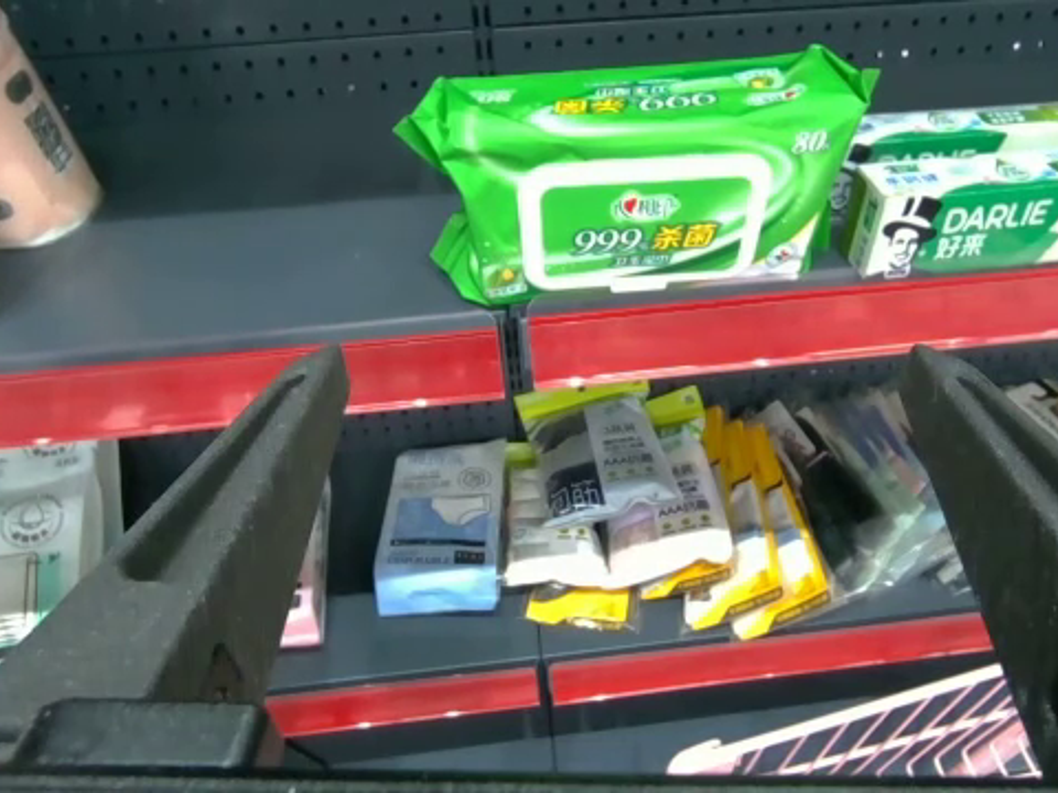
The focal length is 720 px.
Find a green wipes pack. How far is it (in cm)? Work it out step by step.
Position in the image: (642, 175)
Endpoints: (634, 69), (652, 286)
Apparent size = √((652 - 634)² + (286 - 69)²) = 218 px
Actual size ≈ 10.7 cm
Depth = focal length × actual size / apparent size = 720 × 10.7 / 218 = 35.3 cm
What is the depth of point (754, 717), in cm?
80.8
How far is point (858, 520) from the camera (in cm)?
80.3
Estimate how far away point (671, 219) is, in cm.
34.2
